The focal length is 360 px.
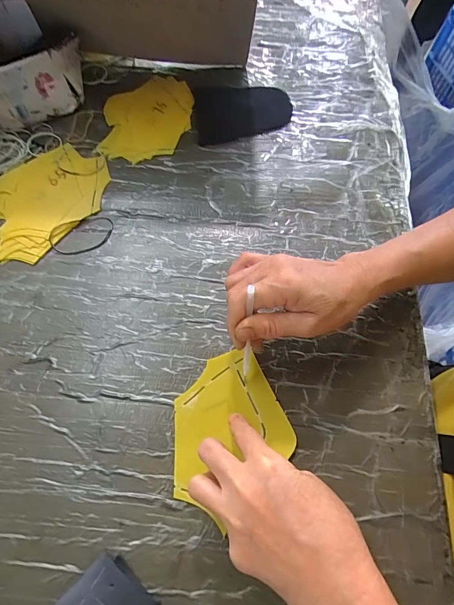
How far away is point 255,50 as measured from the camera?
0.514 m

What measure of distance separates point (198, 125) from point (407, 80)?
56.1 centimetres

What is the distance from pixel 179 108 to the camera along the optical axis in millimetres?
468

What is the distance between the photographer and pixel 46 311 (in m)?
0.368

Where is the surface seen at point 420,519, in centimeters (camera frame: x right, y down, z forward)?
(15.5, 17.4, 28.7)

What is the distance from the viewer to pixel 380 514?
0.291 m

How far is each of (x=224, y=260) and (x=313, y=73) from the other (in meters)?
0.315

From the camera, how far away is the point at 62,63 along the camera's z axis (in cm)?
44.0

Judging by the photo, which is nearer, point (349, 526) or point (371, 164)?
point (349, 526)

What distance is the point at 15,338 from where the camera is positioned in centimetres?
35.7

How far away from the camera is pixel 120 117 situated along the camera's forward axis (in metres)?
0.462

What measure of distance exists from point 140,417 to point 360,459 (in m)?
0.197

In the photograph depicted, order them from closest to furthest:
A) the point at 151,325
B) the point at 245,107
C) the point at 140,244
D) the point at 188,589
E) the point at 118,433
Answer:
the point at 188,589 → the point at 118,433 → the point at 151,325 → the point at 140,244 → the point at 245,107

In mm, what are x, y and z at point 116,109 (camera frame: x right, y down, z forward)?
(-143, -249, 465)

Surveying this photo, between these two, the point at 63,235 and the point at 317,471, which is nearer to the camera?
the point at 317,471

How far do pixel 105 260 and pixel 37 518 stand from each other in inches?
9.61

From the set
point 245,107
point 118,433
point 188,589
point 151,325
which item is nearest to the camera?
point 188,589

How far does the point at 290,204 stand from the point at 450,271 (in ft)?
0.587

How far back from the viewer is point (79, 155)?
0.443 meters

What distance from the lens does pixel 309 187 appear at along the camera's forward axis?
422 mm

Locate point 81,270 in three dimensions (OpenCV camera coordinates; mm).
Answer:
(-157, -35, 386)

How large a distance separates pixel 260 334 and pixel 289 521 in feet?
0.412
